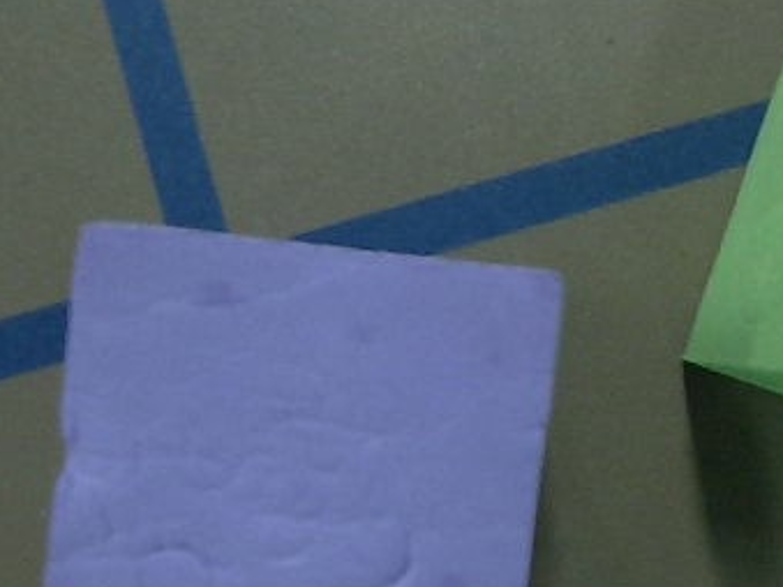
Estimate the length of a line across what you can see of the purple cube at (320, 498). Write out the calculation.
True size ≈ 5.7 cm
Edges: (64, 470), (533, 522)
Size in the image = √((533 - 64)² + (522 - 470)²) = 472 px
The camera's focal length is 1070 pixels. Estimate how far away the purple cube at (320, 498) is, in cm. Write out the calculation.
Distance = focal length × true size / size in the image = 1070 × 5.7 / 472 = 12.9 cm
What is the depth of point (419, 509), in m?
0.130
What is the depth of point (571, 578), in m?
0.188
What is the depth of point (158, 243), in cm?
12.8
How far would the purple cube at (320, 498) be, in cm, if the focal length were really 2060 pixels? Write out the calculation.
Distance = focal length × true size / size in the image = 2060 × 5.7 / 472 = 24.9 cm
